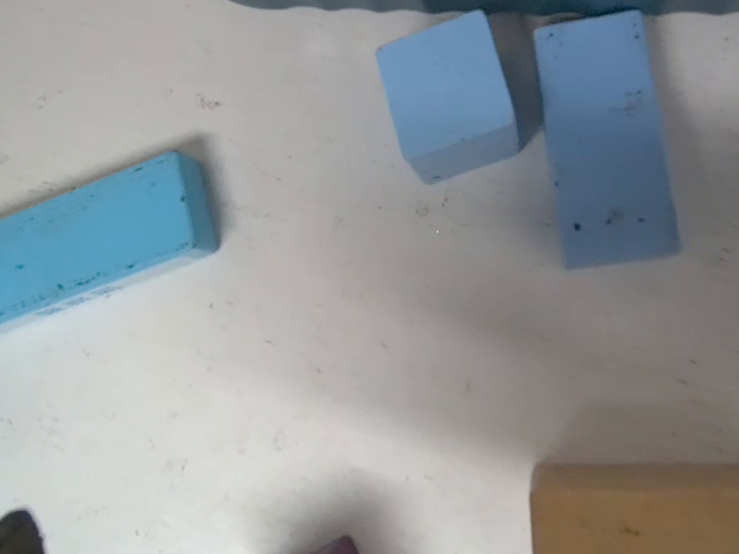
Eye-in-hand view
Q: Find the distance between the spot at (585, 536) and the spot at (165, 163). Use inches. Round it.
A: 6 inches.
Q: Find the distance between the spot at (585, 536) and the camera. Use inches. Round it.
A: 6 inches.
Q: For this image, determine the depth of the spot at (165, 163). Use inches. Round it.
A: 8 inches.
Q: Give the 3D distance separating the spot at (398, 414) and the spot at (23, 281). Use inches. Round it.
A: 5 inches.
